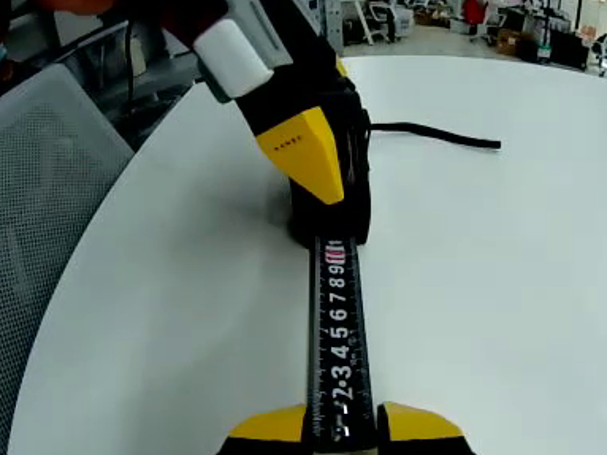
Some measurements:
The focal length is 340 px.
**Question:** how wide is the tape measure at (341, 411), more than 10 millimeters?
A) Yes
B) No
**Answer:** A

